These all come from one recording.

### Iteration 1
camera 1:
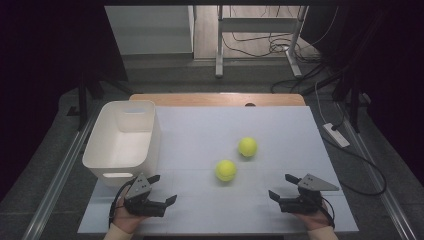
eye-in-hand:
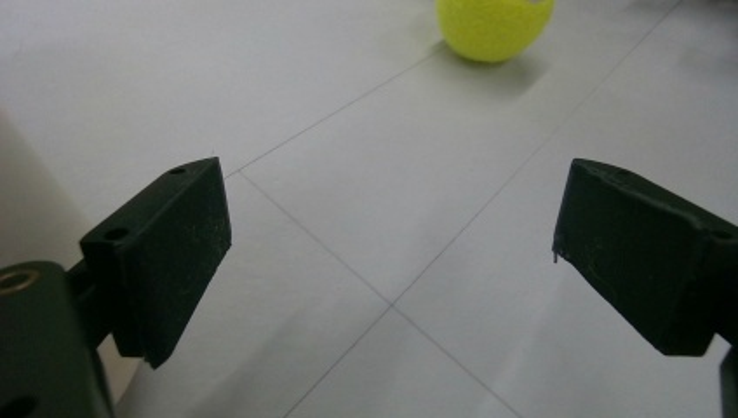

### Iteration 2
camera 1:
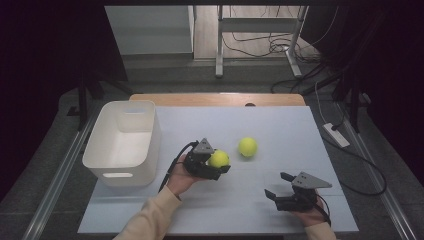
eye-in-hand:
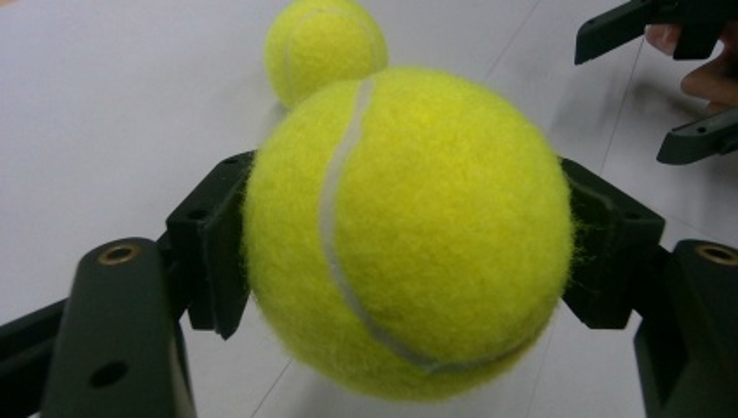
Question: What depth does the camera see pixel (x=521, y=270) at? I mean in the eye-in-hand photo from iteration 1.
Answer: 148 mm

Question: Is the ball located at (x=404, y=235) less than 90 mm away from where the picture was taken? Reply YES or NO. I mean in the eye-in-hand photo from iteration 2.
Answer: YES

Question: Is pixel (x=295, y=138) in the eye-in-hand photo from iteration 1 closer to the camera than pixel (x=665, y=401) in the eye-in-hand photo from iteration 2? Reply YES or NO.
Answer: NO

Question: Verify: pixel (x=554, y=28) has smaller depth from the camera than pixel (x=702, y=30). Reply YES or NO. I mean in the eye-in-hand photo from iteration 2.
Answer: NO

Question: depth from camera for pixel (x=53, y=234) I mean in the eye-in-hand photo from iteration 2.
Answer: 170 mm

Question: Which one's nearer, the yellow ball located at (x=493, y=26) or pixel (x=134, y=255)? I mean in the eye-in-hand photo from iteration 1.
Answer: Pixel (x=134, y=255)

